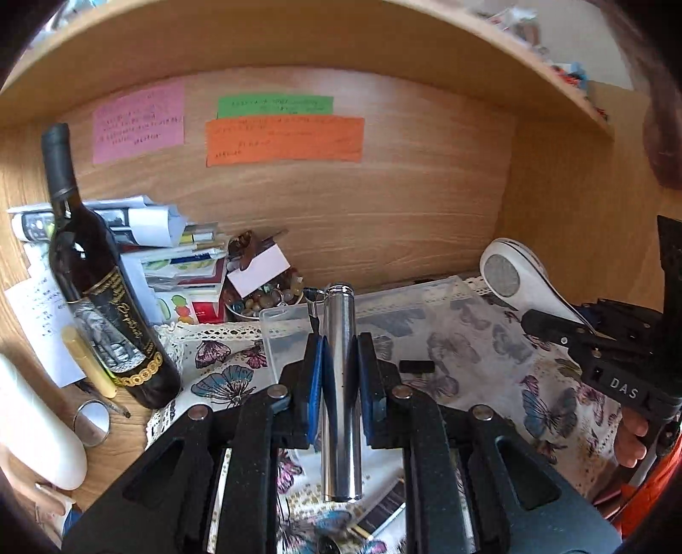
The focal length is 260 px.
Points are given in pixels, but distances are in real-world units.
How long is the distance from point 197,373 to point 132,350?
9.4 centimetres

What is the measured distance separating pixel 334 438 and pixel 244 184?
12.27 inches

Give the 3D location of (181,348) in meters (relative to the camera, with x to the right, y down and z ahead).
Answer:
(-0.189, 0.087, 0.260)

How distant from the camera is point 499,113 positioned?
1.112ft

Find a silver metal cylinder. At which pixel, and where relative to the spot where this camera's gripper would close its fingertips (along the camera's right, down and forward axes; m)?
(340, 405), offset (0.000, 0.017, -0.036)

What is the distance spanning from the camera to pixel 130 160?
0.232 metres

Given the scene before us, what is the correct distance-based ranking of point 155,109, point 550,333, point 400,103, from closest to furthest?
point 550,333 < point 155,109 < point 400,103

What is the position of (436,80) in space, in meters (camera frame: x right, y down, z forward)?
(0.124, -0.252, 0.253)

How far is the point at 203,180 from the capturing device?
0.942 ft

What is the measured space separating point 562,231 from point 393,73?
0.361 metres

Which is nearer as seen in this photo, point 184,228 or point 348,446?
point 348,446

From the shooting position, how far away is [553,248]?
34.2 centimetres

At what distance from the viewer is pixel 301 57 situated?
201 mm

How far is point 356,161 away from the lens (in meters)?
0.337

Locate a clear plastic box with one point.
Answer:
(405, 315)

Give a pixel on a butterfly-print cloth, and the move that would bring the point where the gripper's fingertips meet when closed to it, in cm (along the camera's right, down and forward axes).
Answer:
(533, 384), offset (25.3, 10.8, 12.4)

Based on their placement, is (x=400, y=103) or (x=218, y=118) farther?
(x=400, y=103)

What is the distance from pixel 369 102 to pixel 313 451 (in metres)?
0.405

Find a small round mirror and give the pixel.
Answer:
(91, 422)

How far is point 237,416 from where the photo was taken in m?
0.069

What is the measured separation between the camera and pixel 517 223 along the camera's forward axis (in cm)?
41.6

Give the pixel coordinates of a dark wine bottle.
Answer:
(98, 290)
